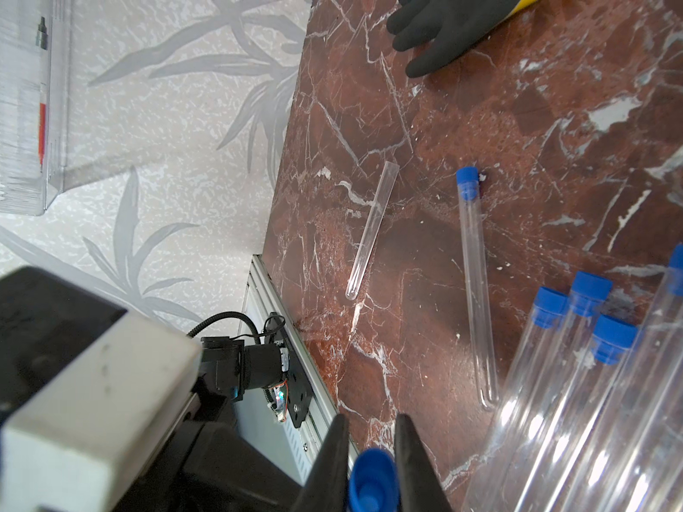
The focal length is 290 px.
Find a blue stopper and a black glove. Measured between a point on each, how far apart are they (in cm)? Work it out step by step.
Blue stopper: at (613, 334), depth: about 13.9 cm
Black glove: at (452, 22), depth: about 21.6 cm
Difference across the image: about 20.6 cm
Depth difference = 21.6 - 13.9 = 7.7 cm
Distance = sqrt(difference across the image^2 + depth difference^2) = sqrt(20.6^2 + 7.7^2) = 22.0 cm
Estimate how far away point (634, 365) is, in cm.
14.0
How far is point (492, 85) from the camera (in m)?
0.216
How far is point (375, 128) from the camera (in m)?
0.333
